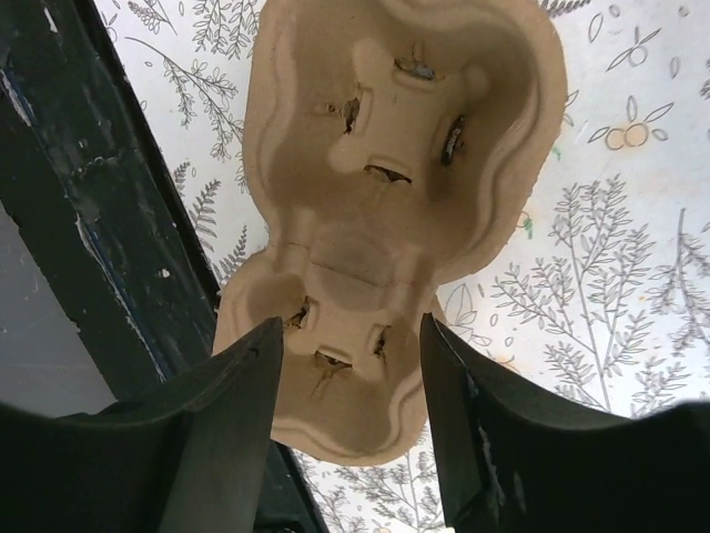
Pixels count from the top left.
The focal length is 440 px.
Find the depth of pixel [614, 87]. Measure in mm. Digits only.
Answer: 181
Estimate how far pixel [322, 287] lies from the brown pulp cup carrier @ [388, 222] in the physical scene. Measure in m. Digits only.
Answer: 0.038
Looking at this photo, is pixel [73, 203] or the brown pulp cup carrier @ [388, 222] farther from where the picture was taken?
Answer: pixel [73, 203]
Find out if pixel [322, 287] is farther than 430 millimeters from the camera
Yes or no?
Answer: no
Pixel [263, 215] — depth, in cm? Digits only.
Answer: 17.3
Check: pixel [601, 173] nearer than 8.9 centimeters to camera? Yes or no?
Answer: no
